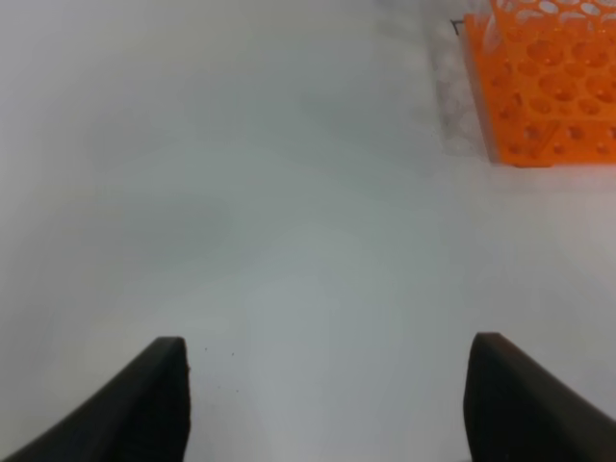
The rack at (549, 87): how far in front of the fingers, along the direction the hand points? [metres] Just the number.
0.324
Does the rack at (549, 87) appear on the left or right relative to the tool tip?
right
